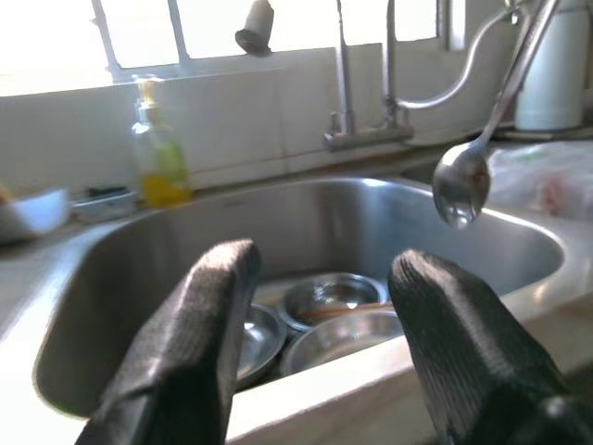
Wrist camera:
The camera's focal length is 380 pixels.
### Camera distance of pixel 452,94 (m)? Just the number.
0.542

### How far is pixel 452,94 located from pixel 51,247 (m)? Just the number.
0.575

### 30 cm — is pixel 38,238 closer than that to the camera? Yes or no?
no

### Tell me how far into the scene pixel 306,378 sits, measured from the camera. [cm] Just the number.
19.2

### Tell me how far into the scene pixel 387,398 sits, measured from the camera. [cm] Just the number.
17.3

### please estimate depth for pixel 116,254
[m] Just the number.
0.494

